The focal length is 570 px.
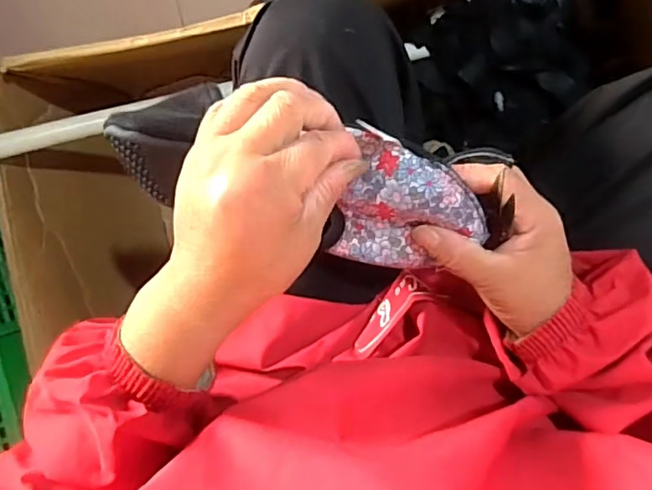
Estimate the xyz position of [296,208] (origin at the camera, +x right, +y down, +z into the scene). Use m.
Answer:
(-0.015, -0.018, 0.283)

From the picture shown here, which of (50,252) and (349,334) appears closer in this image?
(349,334)

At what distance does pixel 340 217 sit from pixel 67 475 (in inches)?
8.49

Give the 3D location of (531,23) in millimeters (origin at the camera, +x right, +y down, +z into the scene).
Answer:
(257, -275, 712)

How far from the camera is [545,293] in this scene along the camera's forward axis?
35.4 centimetres

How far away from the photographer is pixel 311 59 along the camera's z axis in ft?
1.319

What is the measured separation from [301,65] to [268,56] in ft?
0.090

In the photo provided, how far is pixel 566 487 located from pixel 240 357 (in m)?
0.238

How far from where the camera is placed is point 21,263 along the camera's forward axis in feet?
2.078

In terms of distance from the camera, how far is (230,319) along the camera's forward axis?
0.305 meters

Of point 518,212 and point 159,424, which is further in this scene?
point 518,212

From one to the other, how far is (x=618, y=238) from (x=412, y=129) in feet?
0.622

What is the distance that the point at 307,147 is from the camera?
28.8cm

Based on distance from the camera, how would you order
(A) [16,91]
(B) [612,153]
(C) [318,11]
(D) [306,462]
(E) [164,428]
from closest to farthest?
(D) [306,462]
(E) [164,428]
(C) [318,11]
(B) [612,153]
(A) [16,91]

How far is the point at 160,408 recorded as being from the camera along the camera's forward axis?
12.17 inches

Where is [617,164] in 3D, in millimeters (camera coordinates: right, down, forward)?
(237, -65, 464)

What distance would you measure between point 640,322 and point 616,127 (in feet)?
0.668

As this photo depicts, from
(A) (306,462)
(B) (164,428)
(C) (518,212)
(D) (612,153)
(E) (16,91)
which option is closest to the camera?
(A) (306,462)

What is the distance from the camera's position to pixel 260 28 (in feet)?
1.396

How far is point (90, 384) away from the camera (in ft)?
1.007

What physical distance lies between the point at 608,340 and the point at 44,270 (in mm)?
583

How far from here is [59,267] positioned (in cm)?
67.6

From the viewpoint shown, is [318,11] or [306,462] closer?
[306,462]
